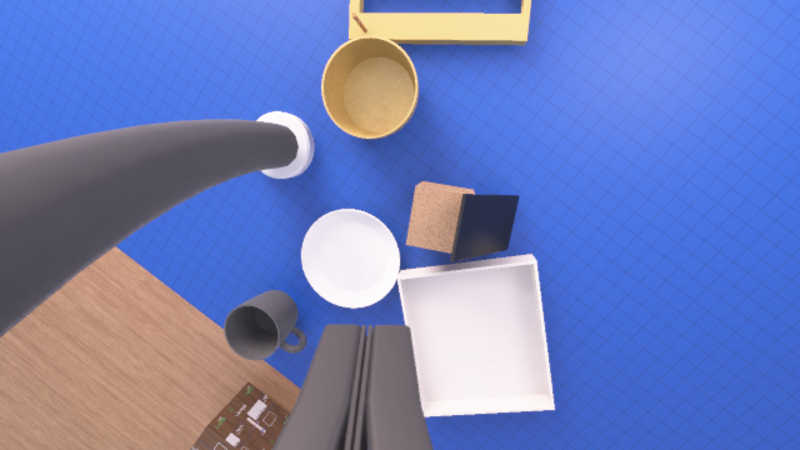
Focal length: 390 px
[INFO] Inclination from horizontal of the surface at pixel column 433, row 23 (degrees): 0
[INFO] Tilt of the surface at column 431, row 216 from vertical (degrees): 90
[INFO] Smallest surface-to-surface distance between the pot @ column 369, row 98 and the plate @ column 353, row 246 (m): 0.099
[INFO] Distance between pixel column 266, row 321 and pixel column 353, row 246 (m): 0.183
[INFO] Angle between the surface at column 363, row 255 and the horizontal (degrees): 0
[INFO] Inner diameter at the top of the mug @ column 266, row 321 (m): 0.076
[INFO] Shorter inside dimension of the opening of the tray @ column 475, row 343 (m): 0.173
